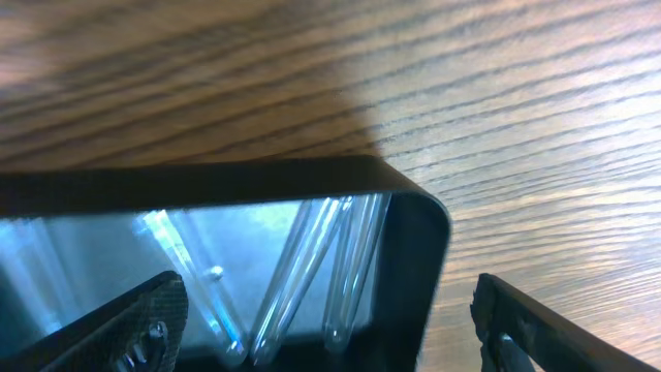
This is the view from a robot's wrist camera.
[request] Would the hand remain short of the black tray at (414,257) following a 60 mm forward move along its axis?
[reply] nope
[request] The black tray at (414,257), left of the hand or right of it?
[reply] right
